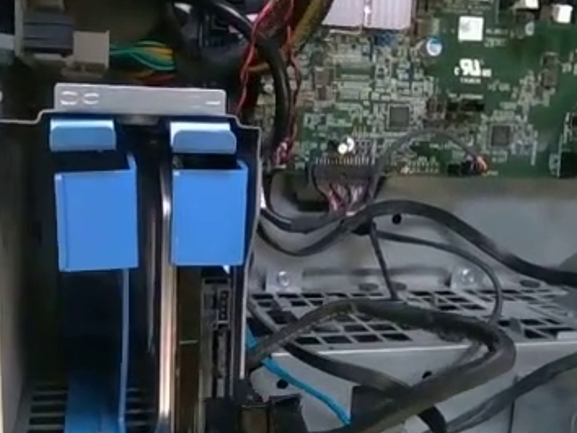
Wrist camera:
greater camera distance (the spot at pixel (460, 2), the disk at (212, 319)) - The spot at pixel (460, 2)
distance camera to the spot at pixel (318, 157) - 32.2 centimetres
the spot at pixel (271, 74) depth from viewpoint - 25.1 centimetres
the spot at pixel (556, 13) z distance from camera - 33.4 centimetres
estimated 3D distance, the spot at pixel (556, 13) to the disk at (212, 319) - 25.0 centimetres
which nearer the spot at pixel (385, 288) or the spot at pixel (64, 157) - The spot at pixel (64, 157)
